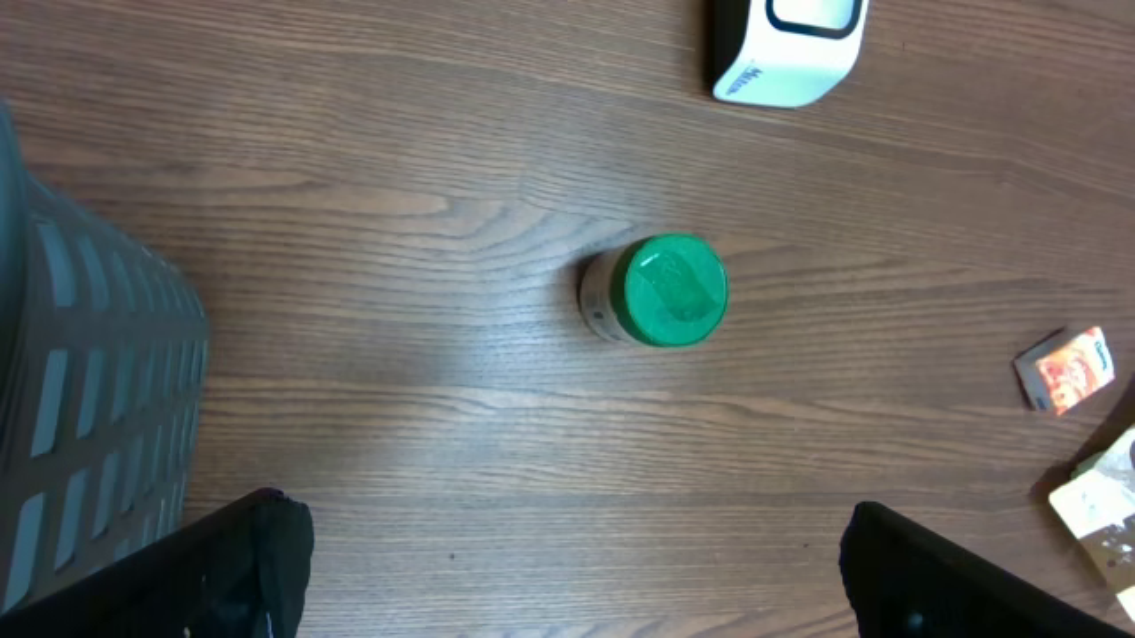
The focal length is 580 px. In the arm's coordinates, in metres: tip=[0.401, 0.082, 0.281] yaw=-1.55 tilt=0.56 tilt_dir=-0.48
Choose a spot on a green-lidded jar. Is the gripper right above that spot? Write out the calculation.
Green-lidded jar: at (657, 282)
Spot straight below the gripper: (438, 383)
Offset right in the image ≈ 0.112 m
Offset up in the image ≈ 0.061 m
Image right, in the arm's axes = (cos(yaw), sin(yaw)) = (cos(-1.55), sin(-1.55)) = (0.021, -1.000)
Image up, in the arm's axes = (-sin(yaw), cos(yaw)) = (1.000, 0.021)
Move = offset right · image right + offset up · image up = 0.112 · (0.021, -1.000) + 0.061 · (1.000, 0.021) = (0.063, -0.111) m
New position = tip + move = (0.401, 0.082) + (0.063, -0.111) = (0.464, -0.029) m
Distance to move = √(0.063² + (-0.111)²) = 0.128 m
Lined up (within 0.02 m)? 0.128 ≥ 0.02, so no
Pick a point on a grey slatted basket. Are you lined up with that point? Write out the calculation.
Grey slatted basket: at (103, 325)
Spot straight below the gripper: (438, 383)
Offset right in the image ≈ -0.113 m
Offset up in the image ≈ 0.033 m
Image right, in the arm's axes = (cos(yaw), sin(yaw)) = (cos(-1.55), sin(-1.55)) = (0.021, -1.000)
Image up, in the arm's axes = (-sin(yaw), cos(yaw)) = (1.000, 0.021)
Move = offset right · image right + offset up · image up = -0.113 · (0.021, -1.000) + 0.033 · (1.000, 0.021) = (0.031, 0.114) m
New position = tip + move = (0.401, 0.082) + (0.031, 0.114) = (0.432, 0.196) m
Distance to move = √(0.031² + 0.114²) = 0.118 m
Lined up (within 0.02 m)? 0.118 ≥ 0.02, so no
